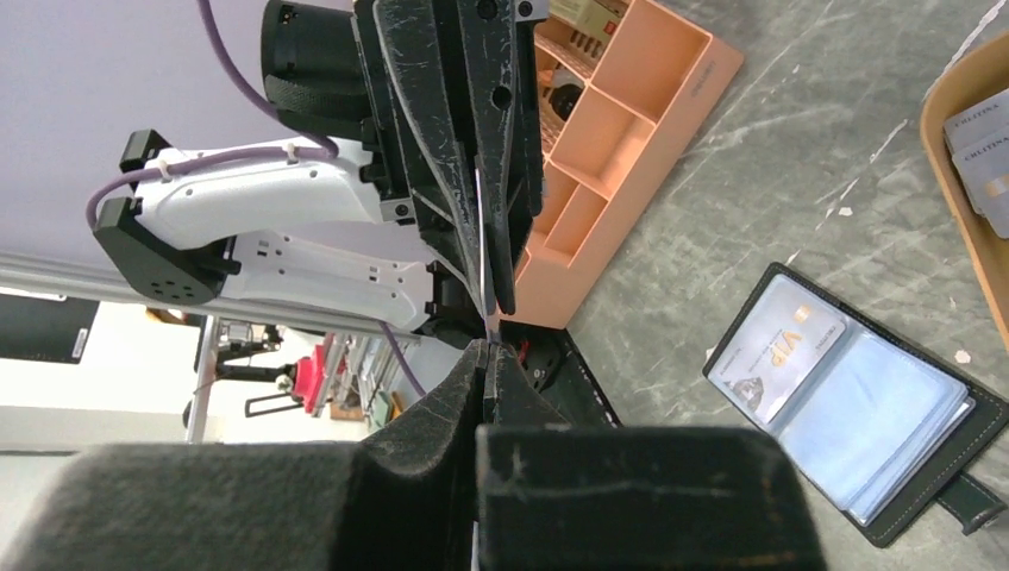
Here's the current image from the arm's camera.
Prompt: Would the centre of the photo get closer to the black card holder at pixel (944, 484) if the black card holder at pixel (944, 484) were nudged slightly leftward?
(A) yes (B) no
Response: A

Prompt: Would pulling the black card holder at pixel (944, 484) to the right bring it closer to the centre of the photo?
(A) no (B) yes
Response: A

